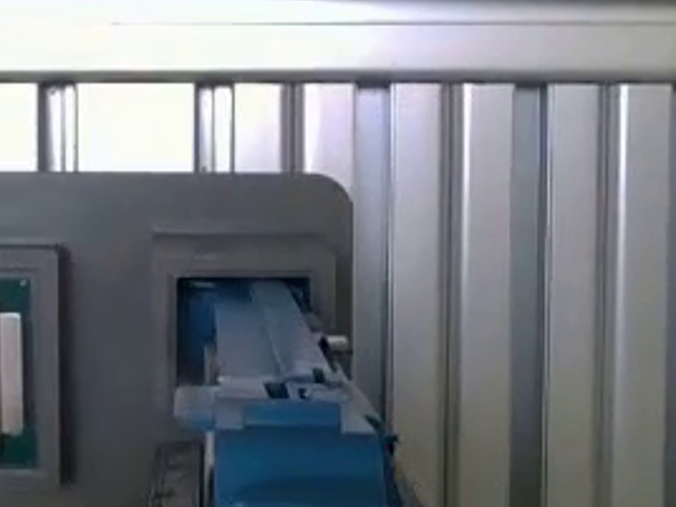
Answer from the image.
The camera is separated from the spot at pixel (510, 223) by 27.1 cm.
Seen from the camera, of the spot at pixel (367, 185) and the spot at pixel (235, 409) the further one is the spot at pixel (367, 185).
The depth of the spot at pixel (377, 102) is 26.5 cm.
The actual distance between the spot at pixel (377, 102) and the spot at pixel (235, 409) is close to 14.5 cm.
